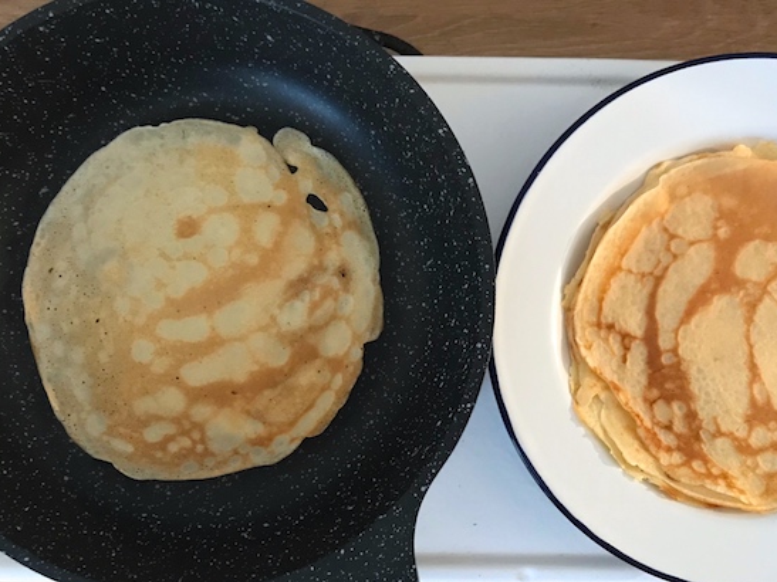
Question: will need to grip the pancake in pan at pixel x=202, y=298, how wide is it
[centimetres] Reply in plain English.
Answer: The pancake in pan at pixel x=202, y=298 is approximately 18.5 centimetres in width.

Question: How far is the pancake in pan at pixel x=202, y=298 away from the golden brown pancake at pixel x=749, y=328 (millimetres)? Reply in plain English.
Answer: The distance from the pancake in pan at pixel x=202, y=298 to the golden brown pancake at pixel x=749, y=328 is 264 millimetres.

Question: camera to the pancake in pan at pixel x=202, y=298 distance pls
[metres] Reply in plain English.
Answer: The pancake in pan at pixel x=202, y=298 has a depth from the camera of 0.517 metres.

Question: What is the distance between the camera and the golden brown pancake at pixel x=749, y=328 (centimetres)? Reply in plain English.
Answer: The golden brown pancake at pixel x=749, y=328 lies at roughly 49.9 centimetres from the camera.

